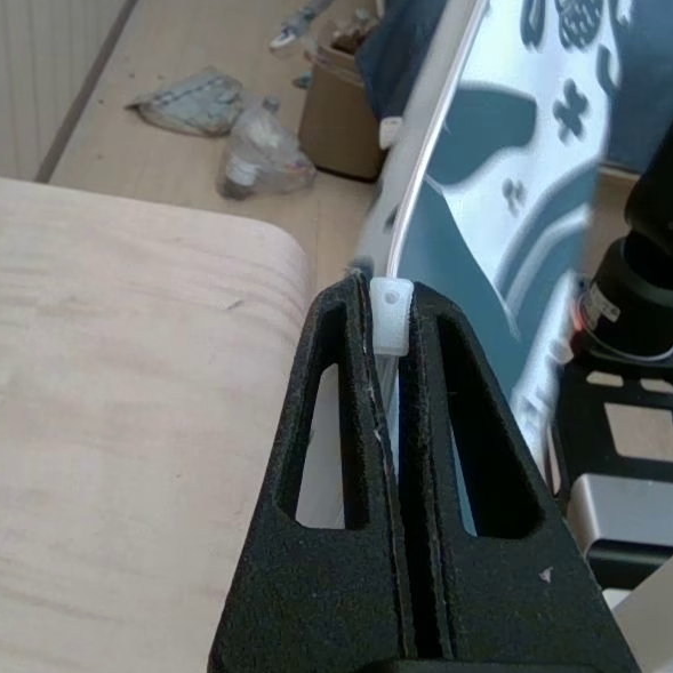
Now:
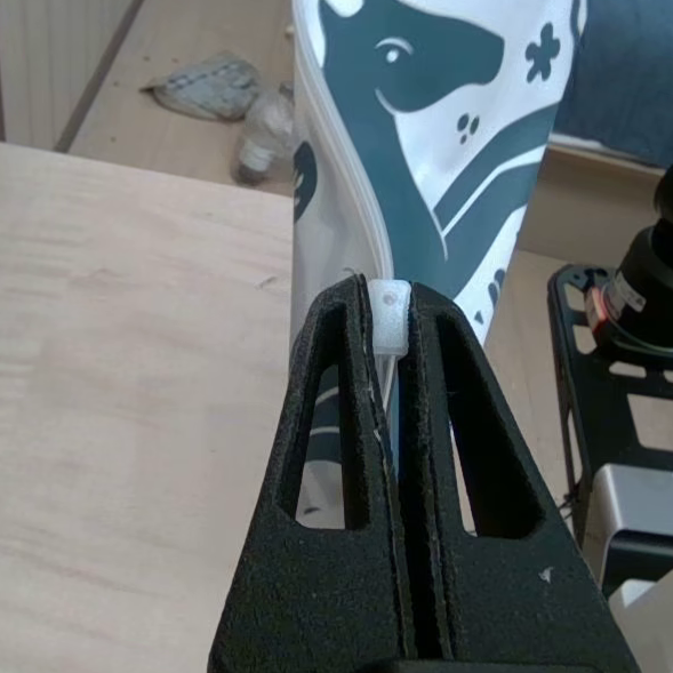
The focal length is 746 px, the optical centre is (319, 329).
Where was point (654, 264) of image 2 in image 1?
[627, 275]
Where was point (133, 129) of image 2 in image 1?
[119, 147]
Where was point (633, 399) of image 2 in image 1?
[610, 408]
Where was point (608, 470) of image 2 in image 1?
[585, 479]
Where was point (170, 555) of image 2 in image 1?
[135, 581]
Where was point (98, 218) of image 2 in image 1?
[67, 246]
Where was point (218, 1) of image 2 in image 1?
[203, 17]
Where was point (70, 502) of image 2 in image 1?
[36, 530]
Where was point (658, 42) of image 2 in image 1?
[636, 50]
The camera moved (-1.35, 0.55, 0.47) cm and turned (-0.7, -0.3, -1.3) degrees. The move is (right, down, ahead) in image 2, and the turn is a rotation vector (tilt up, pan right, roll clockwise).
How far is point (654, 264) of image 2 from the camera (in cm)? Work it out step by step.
Match in image 1: (627, 275)
Lens distortion: small
Corrected for the turn = (627, 275) rotated by (0.7, 0.3, 1.3) degrees = (633, 273)
Disparity in x = 633 - 654 = -21 px
Pixels from centre = 633 - 319 = 314 px
Depth = (focal length · move right - pixels from centre · move ahead) / disparity = (746 · (-1.35) - 314 · 0.47) / (-21) = (-1007.1 - 147.58) / (-21) = -1154.68 / (-21) = 55.0 cm
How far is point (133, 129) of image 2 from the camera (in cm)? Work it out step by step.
Match in image 1: (119, 147)
Lens distortion: small
Corrected for the turn = (119, 147) rotated by (0.7, 0.3, 1.3) degrees = (127, 133)
Disparity in x = 127 - 133 = -6 px, too small to triangulate
Depth ≈ 158.8 cm
